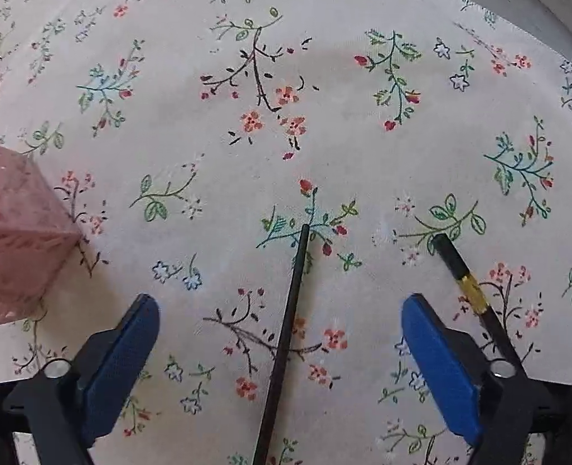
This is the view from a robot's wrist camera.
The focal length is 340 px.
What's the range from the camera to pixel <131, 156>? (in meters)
about 0.153 metres

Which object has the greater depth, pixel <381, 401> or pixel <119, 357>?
pixel <381, 401>

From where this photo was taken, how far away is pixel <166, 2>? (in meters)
about 0.157 metres

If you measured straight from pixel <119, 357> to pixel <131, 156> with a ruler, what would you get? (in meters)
about 0.106 metres

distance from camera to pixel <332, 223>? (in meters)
about 0.145 metres

